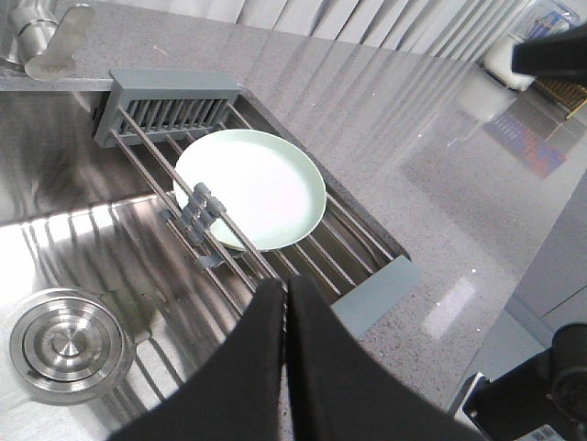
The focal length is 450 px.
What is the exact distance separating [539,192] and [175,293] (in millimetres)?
857

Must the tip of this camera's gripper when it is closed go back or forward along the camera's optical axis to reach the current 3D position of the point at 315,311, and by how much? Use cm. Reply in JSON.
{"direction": "back", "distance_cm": 2.5}

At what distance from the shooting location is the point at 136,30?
1.965ft

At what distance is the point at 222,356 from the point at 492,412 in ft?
1.63

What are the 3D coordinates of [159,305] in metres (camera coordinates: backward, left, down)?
(-0.516, 0.139, 0.118)

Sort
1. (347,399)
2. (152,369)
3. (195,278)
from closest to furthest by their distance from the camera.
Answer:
(347,399) → (152,369) → (195,278)

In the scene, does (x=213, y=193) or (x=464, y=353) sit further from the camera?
(x=213, y=193)

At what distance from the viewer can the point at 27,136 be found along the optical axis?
477 millimetres

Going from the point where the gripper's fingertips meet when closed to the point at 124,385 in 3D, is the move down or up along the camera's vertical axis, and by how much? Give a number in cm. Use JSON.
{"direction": "down", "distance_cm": 15.0}

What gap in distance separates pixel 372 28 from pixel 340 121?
51.3cm

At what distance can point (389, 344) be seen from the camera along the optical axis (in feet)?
1.40

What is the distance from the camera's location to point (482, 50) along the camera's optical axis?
1.83 m

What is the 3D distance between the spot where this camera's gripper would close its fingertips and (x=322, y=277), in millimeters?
396

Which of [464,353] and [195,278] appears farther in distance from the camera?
[195,278]

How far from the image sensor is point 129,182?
1.821ft

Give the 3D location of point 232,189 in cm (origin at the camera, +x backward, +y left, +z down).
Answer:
(-55.5, 6.0, -1.5)

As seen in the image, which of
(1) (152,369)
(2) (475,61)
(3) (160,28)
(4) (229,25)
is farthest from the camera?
(2) (475,61)

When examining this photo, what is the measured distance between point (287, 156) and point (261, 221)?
4.42 inches

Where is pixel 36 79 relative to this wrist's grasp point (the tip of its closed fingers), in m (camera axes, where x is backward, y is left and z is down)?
(-0.292, 0.222, -0.141)

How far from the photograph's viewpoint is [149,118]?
0.56 metres

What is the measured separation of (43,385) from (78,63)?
0.32 metres

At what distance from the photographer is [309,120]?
0.69 m

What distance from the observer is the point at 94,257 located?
0.51 m

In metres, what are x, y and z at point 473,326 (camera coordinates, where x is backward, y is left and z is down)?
(-0.511, -0.216, 0.140)

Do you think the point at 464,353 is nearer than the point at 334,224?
Yes

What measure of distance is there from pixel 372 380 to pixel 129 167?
530 millimetres

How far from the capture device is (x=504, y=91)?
5.743 ft
